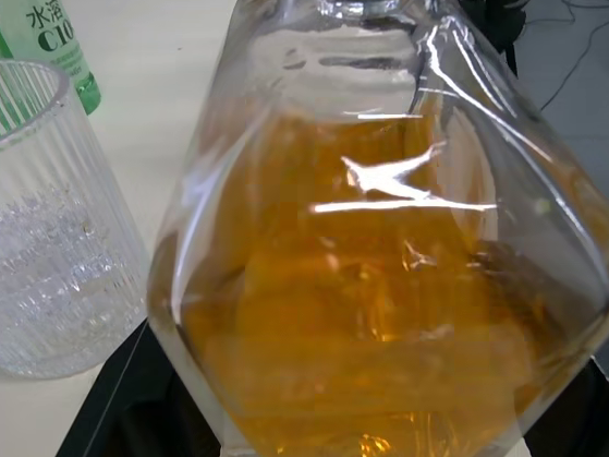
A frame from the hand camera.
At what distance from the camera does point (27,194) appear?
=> 4.6 inches
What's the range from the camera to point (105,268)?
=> 5.9 inches
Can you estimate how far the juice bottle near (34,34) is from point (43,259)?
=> 8.0 inches
